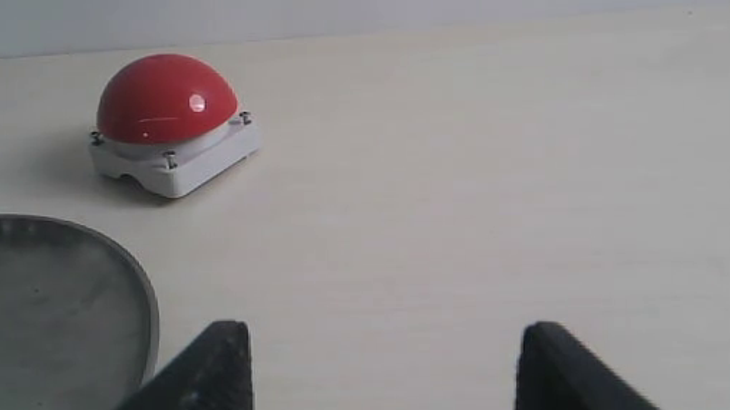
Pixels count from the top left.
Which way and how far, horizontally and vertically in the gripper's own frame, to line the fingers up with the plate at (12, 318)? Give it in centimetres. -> The alignment correction needed for the plate at (12, 318) in the end effector's frame is 19 cm to the left and 12 cm down.
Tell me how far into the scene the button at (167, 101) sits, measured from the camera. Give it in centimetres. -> The depth of the button at (167, 101) is 43 cm.
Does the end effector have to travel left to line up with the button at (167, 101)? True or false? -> True.
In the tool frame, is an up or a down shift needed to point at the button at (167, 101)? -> In the end effector's frame, pointing straight at the button at (167, 101) requires the gripper to move down.
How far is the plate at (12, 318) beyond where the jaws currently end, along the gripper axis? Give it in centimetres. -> The along-axis distance from the fingertips to the plate at (12, 318) works out to 22 cm.
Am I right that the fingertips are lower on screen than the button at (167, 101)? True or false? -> True.
